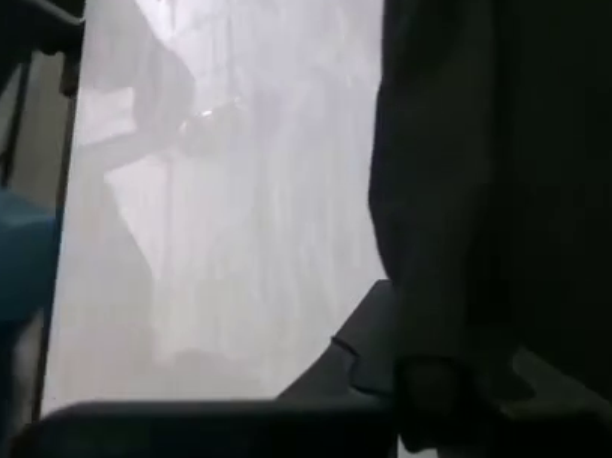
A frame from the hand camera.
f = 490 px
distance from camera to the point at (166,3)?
8.6 inches.
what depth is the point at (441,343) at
3.2 inches.
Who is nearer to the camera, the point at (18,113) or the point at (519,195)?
The point at (519,195).
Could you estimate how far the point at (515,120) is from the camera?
4.7 inches.
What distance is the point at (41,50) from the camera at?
10.4 inches.
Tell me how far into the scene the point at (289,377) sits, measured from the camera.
5.3 inches.
